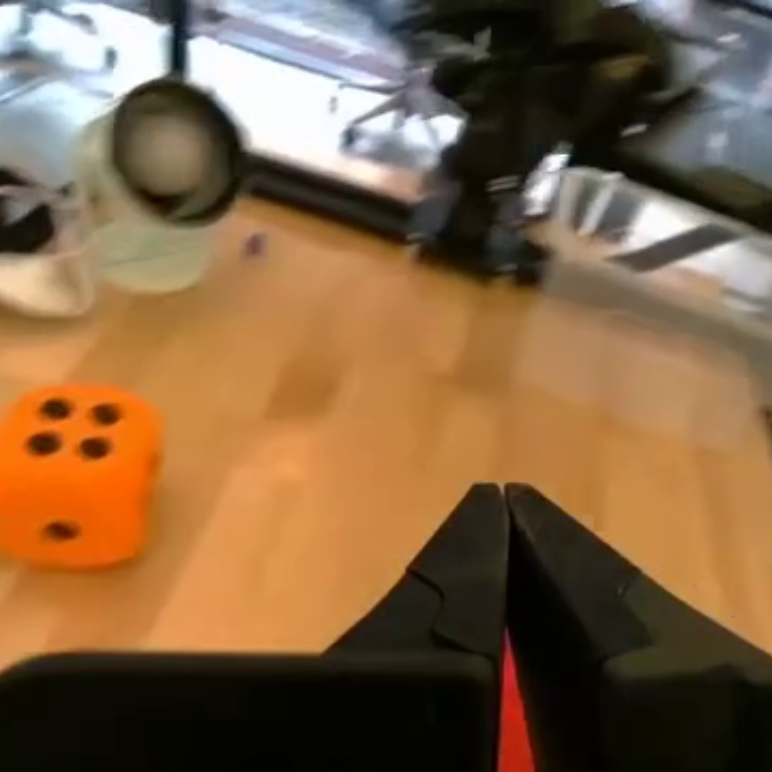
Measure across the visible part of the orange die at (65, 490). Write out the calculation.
Physical size ≈ 10.2 cm
Opposite edges: (52, 567), (83, 385)
Size in pixels = √((83 − 52)² + (567 − 385)²) = 185 px
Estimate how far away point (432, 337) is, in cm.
60.7
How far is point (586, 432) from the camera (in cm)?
57.6
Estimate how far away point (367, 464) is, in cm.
49.1
